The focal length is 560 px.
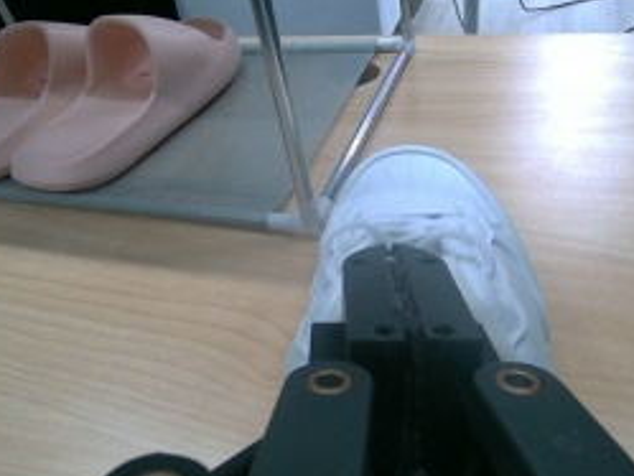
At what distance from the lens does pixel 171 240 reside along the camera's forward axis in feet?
1.21

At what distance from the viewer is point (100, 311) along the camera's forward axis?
0.33 m

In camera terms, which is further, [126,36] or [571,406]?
[126,36]

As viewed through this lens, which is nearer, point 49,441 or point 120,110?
point 49,441

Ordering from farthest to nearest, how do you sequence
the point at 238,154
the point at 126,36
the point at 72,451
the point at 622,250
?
1. the point at 126,36
2. the point at 238,154
3. the point at 622,250
4. the point at 72,451

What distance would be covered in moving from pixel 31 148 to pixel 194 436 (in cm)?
28.2

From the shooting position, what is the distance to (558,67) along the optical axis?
44.9 centimetres

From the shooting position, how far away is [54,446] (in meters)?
0.27

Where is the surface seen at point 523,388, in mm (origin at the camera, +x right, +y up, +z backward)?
(26, -19, -68)

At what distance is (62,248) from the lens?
1.257 feet

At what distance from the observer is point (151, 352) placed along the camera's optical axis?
299 mm

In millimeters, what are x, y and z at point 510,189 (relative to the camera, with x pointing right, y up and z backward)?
(123, 30, -346)

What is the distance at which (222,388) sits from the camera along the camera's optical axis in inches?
10.75

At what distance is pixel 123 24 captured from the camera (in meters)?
0.48

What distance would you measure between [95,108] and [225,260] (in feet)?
0.69

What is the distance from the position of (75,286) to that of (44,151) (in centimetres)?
12.7

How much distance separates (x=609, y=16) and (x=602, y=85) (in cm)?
182.2

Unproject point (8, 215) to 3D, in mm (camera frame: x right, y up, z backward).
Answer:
(-231, 17, -426)

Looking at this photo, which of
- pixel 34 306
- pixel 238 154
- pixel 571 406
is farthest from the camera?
pixel 238 154

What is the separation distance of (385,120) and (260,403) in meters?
0.25

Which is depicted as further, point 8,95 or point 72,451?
point 8,95

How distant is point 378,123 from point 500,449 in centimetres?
38.7

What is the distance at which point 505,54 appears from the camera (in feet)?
1.57
